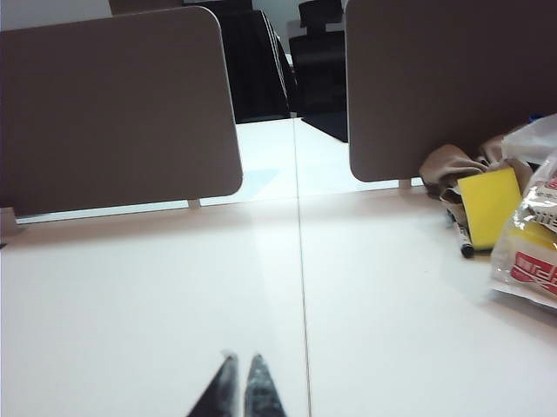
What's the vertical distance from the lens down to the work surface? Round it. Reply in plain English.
The camera is 12 in above the work surface.
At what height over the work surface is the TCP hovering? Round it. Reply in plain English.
The tool tip's height over the work surface is 9 in.
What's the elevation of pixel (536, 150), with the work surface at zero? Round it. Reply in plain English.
Relative to the work surface, the height of pixel (536, 150) is 5 in.
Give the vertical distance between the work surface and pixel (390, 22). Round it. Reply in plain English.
Measured up from the work surface, pixel (390, 22) is at 11 in.
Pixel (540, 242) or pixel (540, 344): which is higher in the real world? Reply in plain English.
The one that's higher is pixel (540, 242).
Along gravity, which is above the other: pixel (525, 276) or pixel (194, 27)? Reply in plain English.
The one that's higher is pixel (194, 27).
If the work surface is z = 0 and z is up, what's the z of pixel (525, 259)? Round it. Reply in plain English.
Measured up from the work surface, pixel (525, 259) is at 2 in.
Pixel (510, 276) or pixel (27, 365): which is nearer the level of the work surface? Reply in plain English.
Of pixel (510, 276) and pixel (27, 365), pixel (27, 365) is lower.
